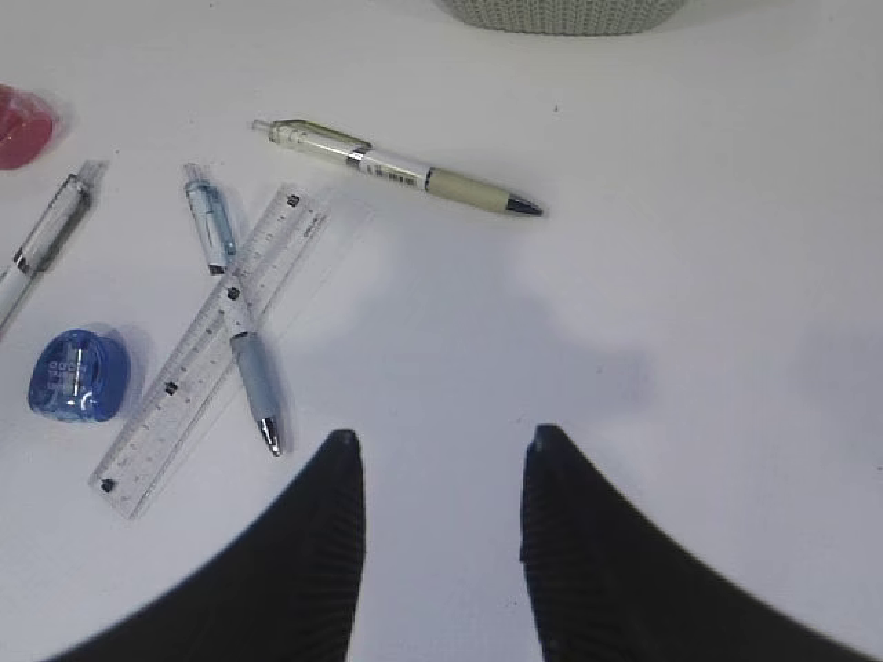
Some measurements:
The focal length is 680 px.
How far away does the crossing pen at [233, 324] sit from the point where this was shot?
=> 301 mm.
How far does the arm still need to advance before the fingertips are even with the ruler at [207, 350]?
=> 173 mm.
How far should the end effector advance along its axis to be level with the blue sharpener at [79, 374]?
=> 162 mm.
How far does the hand have to reach forward to get level with the green pen at [399, 170]?
=> 212 mm.
How far should you strafe to line up with the ruler at [207, 350]?
=> Left: 100 mm.
side-to-side offset of the green pen at [399, 170] from fingertips
=> Left: 13 mm.
how far is the blue sharpener at [79, 374] off the gripper centerline, left or right?
=> Left: 153 mm.
Tell me if the crossing pen at [233, 324] is further right than the fingers. (yes/no)
=> No.
